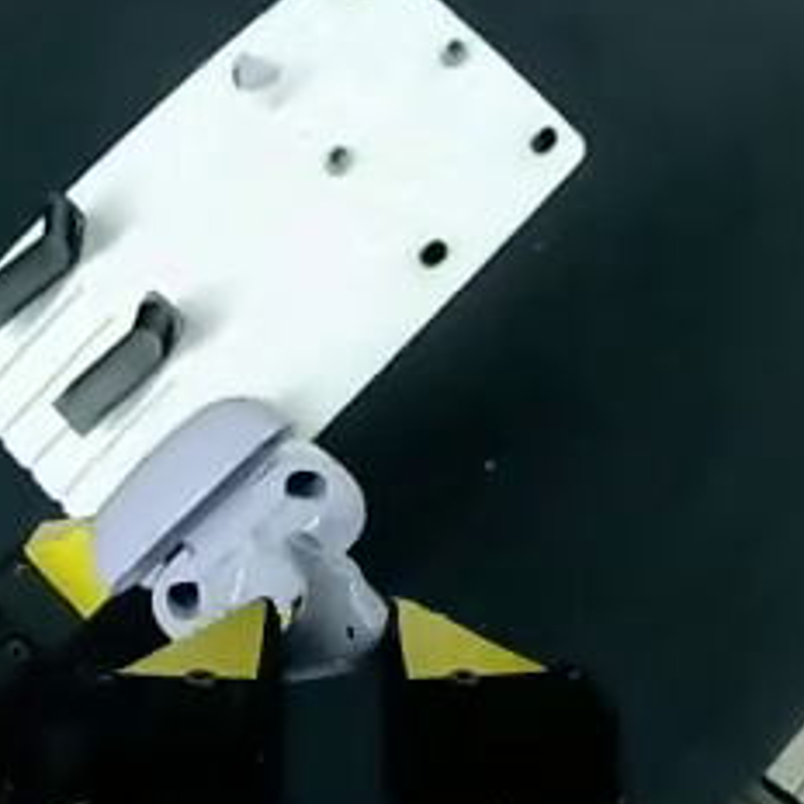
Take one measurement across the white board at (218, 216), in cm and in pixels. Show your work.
Actual size ≈ 15.9 cm
Edges: (132, 130), (374, 373)
Size in pixels = sqrt((374 - 132)^2 + (373 - 130)^2) = 343 px
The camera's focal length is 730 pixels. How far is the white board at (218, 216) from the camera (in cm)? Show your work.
Depth = focal length * actual size / size in pixels = 730 * 15.9 / 343 = 33.8 cm
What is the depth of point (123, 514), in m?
0.131
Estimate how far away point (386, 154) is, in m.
0.331
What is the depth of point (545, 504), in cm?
33.6
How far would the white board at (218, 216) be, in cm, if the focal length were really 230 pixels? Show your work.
Depth = focal length * actual size / size in pixels = 230 * 15.9 / 343 = 10.7 cm
